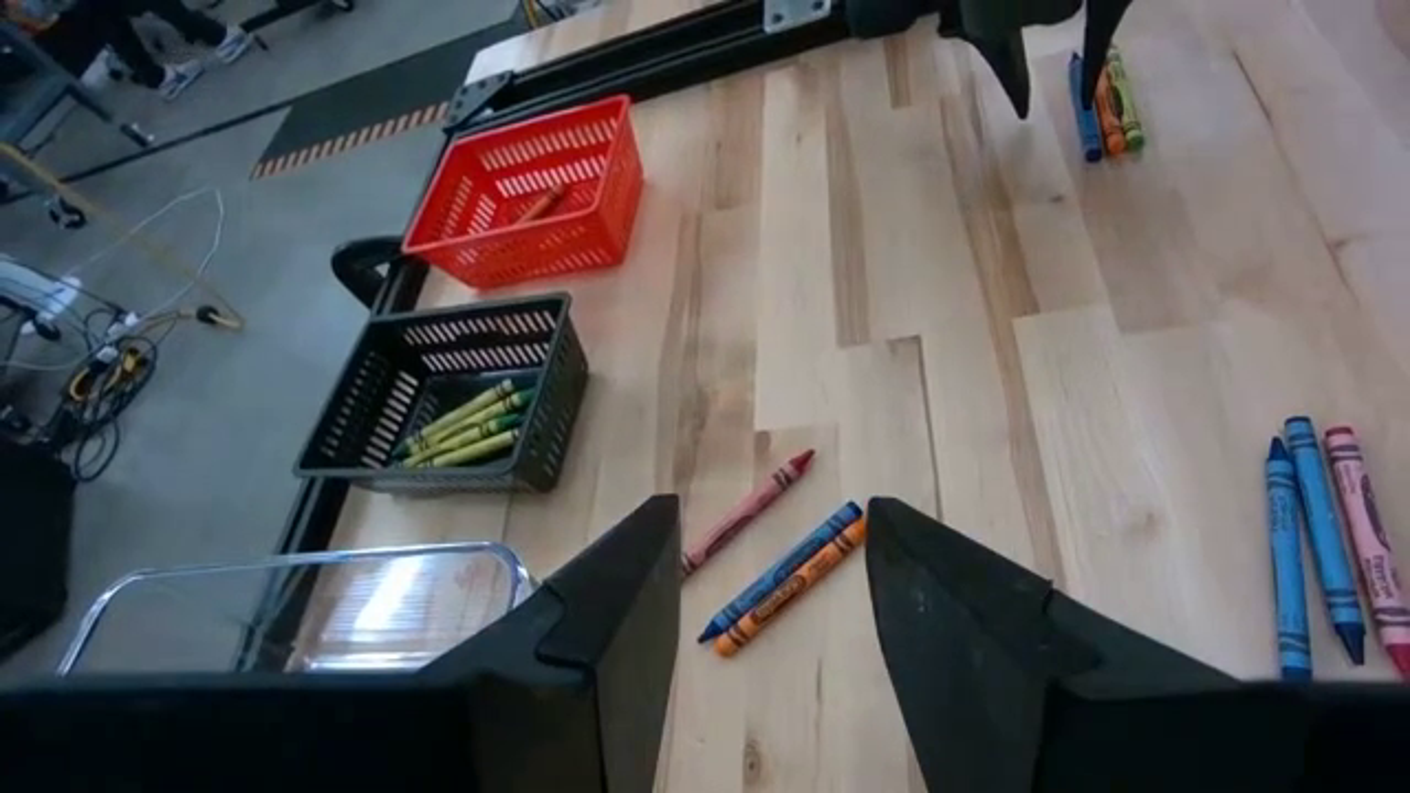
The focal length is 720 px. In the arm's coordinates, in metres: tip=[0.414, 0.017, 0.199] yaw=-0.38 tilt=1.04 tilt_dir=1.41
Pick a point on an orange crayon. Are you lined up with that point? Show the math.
Orange crayon: pixel (803, 582)
Where the gripper would land if lowered vertically: (933, 769)
Offset right in the image ≈ -0.041 m
Offset up in the image ≈ 0.075 m
Image right, in the arm's axes = (cos(yaw), sin(yaw)) = (cos(-0.38), sin(-0.38)) = (0.929, -0.371)
Image up, in the arm's axes = (-sin(yaw), cos(yaw)) = (0.371, 0.929)
Move = offset right * image right + offset up * image up = -0.041 * (0.929, -0.371) + 0.075 * (0.371, 0.929) = (-0.010, 0.085) m
Target = tip + move = (0.414, 0.017) + (-0.010, 0.085) = (0.404, 0.102) m
Length of the move = sqrt((-0.010)^2 + 0.085^2) = 0.086 m
Lined up (within 0.02 m)? 0.086 >= 0.02, so no
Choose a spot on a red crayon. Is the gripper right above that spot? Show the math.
Red crayon: pixel (750, 512)
Where the gripper would land if lowered vertically: (933, 769)
Offset right in the image ≈ -0.064 m
Offset up in the image ≈ 0.113 m
Image right, in the arm's axes = (cos(yaw), sin(yaw)) = (cos(-0.38), sin(-0.38)) = (0.929, -0.371)
Image up, in the arm's axes = (-sin(yaw), cos(yaw)) = (0.371, 0.929)
Move = offset right * image right + offset up * image up = -0.064 * (0.929, -0.371) + 0.113 * (0.371, 0.929) = (-0.018, 0.129) m
Target = tip + move = (0.414, 0.017) + (-0.018, 0.129) = (0.396, 0.146) m
Length of the move = sqrt((-0.018)^2 + 0.129^2) = 0.130 m
Lined up (within 0.02 m)? 0.130 >= 0.02, so no
